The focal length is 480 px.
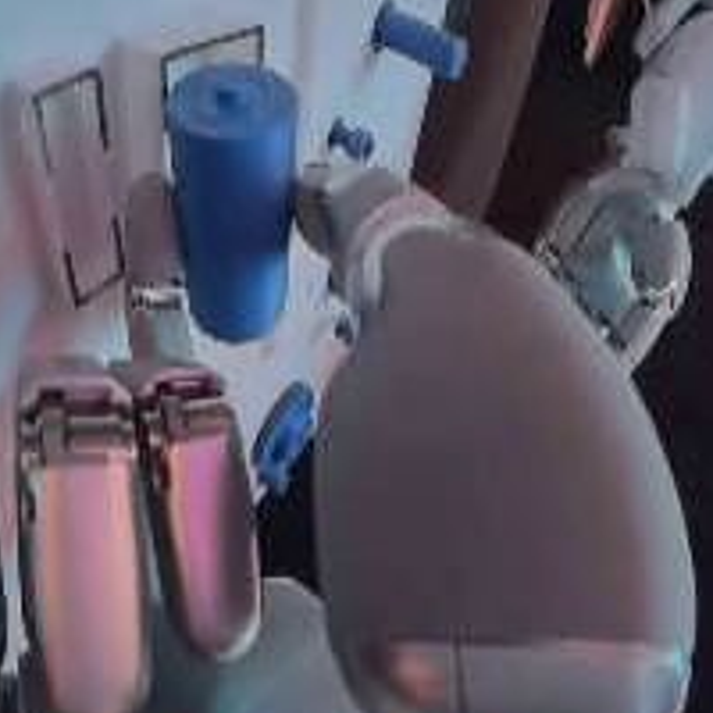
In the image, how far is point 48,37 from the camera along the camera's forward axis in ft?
0.304

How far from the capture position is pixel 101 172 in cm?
11.5

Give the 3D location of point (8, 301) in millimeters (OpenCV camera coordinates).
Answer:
(-101, -12, 117)

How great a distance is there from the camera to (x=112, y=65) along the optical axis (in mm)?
102

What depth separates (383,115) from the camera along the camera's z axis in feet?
0.881

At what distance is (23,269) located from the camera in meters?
0.117

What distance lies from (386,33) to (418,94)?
0.338 ft

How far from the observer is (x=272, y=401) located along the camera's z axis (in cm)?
32.5

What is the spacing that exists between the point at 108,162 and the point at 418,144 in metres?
0.278

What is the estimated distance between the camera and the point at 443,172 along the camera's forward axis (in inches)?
17.82

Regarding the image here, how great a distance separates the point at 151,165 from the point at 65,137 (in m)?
0.028

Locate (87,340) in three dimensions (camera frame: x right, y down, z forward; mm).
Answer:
(-94, -4, 152)

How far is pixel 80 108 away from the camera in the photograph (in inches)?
3.94

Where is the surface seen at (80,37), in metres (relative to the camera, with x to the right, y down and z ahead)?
(-0.070, -0.067, 0.100)

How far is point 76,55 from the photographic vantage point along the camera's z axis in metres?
0.102

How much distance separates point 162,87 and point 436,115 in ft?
0.956
